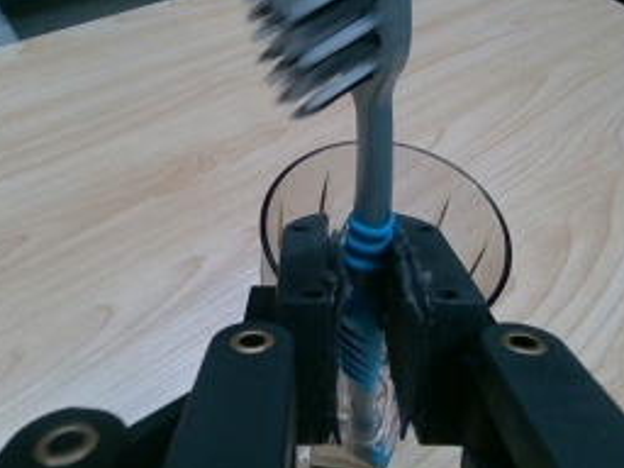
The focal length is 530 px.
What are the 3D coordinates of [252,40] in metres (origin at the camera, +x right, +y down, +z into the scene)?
(-0.045, -0.146, 0.398)

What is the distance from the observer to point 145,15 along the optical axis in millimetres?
405

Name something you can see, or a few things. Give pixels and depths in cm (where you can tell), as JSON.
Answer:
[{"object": "grey toothbrush", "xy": [371, 181], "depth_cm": 9.2}, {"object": "wooden table", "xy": [32, 218], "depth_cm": 27.8}, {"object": "clear cup", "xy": [469, 213]}]

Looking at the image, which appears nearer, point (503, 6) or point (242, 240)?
point (242, 240)

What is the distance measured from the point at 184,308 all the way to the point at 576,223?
8.88 inches

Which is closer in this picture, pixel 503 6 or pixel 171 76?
pixel 171 76

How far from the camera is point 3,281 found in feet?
0.830

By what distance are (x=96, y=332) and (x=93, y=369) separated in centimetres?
1.8

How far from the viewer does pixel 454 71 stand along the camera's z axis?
0.394 meters

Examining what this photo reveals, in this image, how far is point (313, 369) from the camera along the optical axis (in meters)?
0.081

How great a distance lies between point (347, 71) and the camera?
76mm

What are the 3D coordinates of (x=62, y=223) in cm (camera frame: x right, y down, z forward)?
(-13.2, -0.6, 27.8)

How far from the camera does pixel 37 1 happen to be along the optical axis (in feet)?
5.256

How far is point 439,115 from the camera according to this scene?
360 millimetres

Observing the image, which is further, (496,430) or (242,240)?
(242,240)

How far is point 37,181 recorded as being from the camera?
0.294 m

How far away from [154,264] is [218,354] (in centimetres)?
20.8

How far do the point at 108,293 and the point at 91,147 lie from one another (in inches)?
4.16
